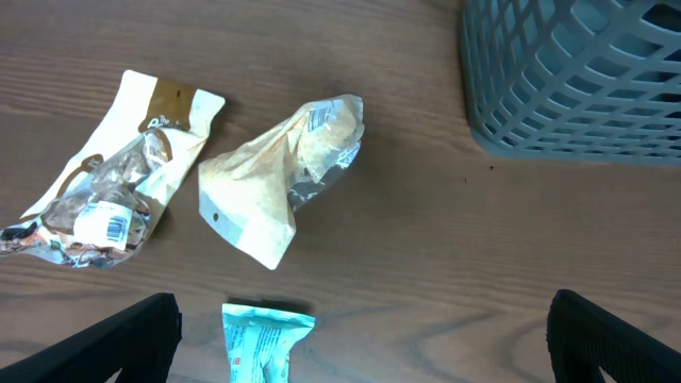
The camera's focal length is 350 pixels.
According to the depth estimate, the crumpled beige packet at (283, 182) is 0.319 m from the camera.
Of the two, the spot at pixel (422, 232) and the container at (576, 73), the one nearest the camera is the container at (576, 73).
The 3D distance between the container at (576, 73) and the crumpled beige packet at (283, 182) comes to 0.246 m.
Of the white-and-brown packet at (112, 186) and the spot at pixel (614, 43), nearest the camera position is the spot at pixel (614, 43).
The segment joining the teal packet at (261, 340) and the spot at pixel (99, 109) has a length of 0.318 m.
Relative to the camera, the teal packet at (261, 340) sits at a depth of 0.286 m.
